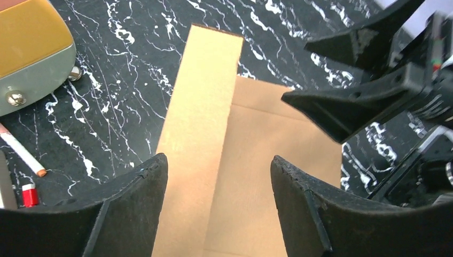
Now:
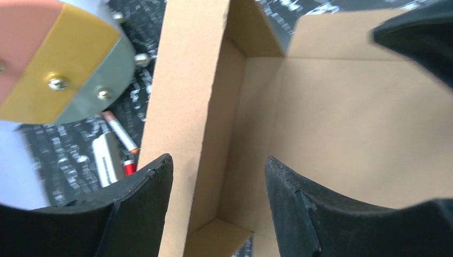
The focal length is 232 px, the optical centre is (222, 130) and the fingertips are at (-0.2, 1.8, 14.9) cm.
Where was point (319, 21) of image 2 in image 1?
[245, 81]
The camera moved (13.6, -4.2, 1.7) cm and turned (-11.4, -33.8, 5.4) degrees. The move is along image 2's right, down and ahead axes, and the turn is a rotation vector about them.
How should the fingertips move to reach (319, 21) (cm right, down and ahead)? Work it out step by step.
In image 1: (245, 81)
Lens distortion: small
With the camera's turn undone = (245, 81) rotated by (11.4, 33.8, -5.4) degrees = (413, -5)
Disparity in x = 413 − 319 = 94 px
Pixels from centre = 413 − 222 = 191 px
Depth = (focal length × move right − pixels from centre × move ahead) ÷ disparity = (232 × 13.6 − 191 × 1.7) ÷ 94 = (3155.2 − 324.7) ÷ 94 = 2830.5 ÷ 94 = 30.1 cm
Right of the camera ≈ 12.8 cm
Down from the camera ≈ -14.4 cm
Offset = (right, down, depth) − fingertips = (12.8, -14.4, 30.1) − (-0.2, 1.8, 14.9) = (13.0, -16.2, 15.2) cm
Between the fingers? no
